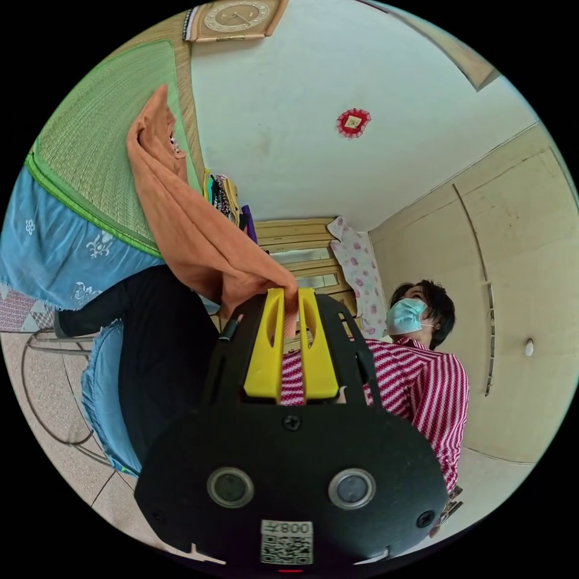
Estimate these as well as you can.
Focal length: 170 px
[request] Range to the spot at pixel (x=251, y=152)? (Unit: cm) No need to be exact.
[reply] 93cm.
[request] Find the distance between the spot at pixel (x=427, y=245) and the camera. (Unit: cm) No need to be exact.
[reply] 184cm.
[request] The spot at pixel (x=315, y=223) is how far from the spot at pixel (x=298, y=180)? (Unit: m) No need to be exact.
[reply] 0.77m.
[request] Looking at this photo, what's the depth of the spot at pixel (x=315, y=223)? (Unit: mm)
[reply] 2066mm.
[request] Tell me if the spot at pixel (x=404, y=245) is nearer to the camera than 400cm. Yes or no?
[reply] Yes.
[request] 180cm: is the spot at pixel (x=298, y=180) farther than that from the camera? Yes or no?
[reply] No.
